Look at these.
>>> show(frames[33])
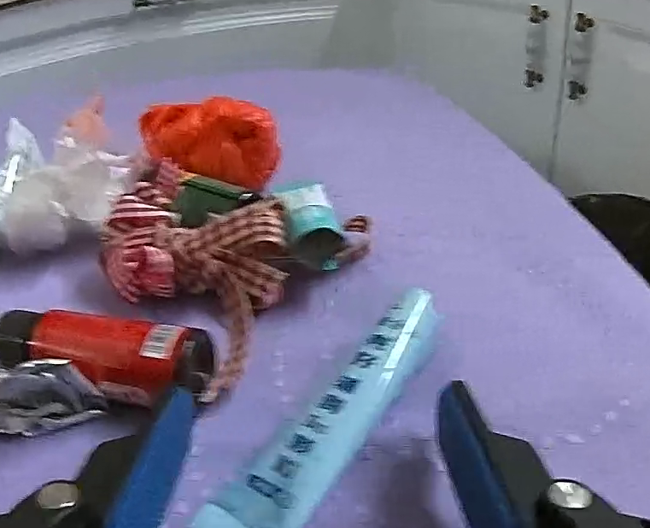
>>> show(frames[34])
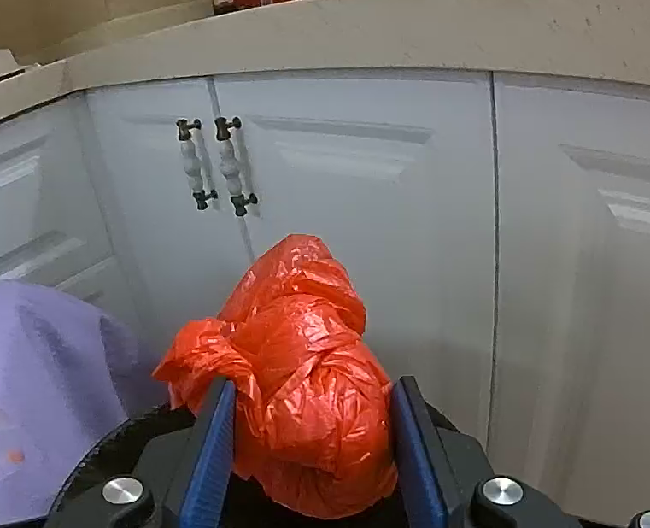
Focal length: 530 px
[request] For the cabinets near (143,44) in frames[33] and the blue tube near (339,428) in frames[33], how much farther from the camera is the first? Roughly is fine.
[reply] Around 0.61m.
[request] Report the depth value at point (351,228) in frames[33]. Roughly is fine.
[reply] Around 0.19m.
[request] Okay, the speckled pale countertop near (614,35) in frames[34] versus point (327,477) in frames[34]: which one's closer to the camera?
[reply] Point (327,477) in frames[34].
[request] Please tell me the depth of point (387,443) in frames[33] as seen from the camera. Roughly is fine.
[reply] Around 0.13m.
